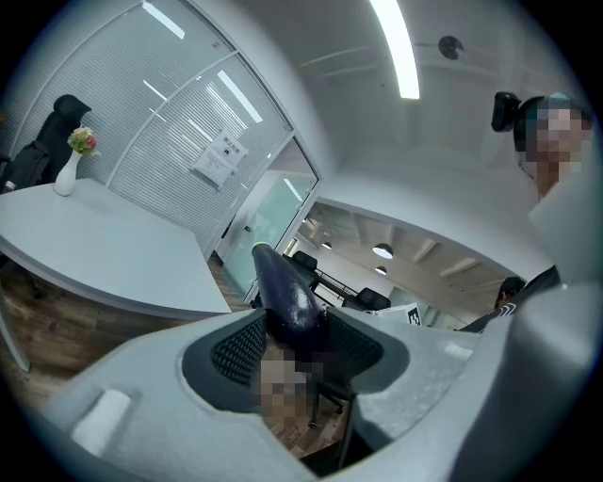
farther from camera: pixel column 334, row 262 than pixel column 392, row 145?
yes
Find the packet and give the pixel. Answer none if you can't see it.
none
